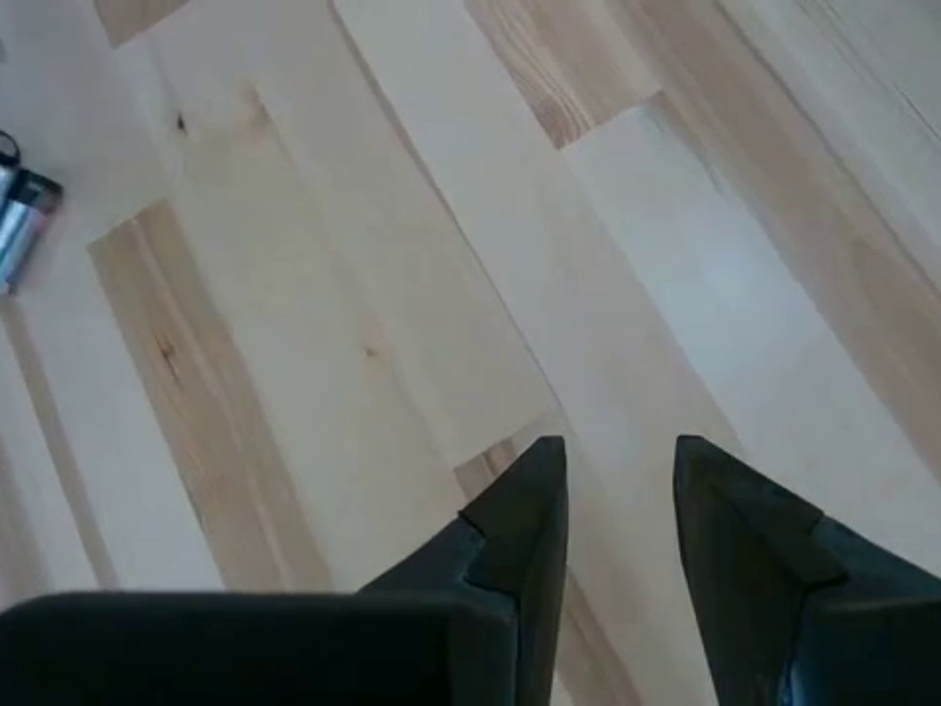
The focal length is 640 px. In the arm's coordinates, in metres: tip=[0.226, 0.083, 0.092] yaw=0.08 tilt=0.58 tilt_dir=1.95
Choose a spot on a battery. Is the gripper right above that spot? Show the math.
Battery: at (34, 195)
Going straight down, the gripper lands at: (646, 477)
Error right in the image ≈ -0.237 m
Error up in the image ≈ 0.109 m
Image right, in the arm's axes = (cos(yaw), sin(yaw)) = (cos(0.08), sin(0.08)) = (0.997, 0.080)
Image up, in the arm's axes = (-sin(yaw), cos(yaw)) = (-0.080, 0.997)
Move = error right × image right + error up × image up = -0.237 × (0.997, 0.080) + 0.109 × (-0.080, 0.997) = (-0.245, 0.090) m
New position = tip + move = (0.226, 0.083) + (-0.245, 0.090) = (-0.019, 0.173) m
Distance to move = √((-0.245)² + 0.090²) = 0.261 m
Lined up (within 0.02 m)? 0.261 ≥ 0.02, so no
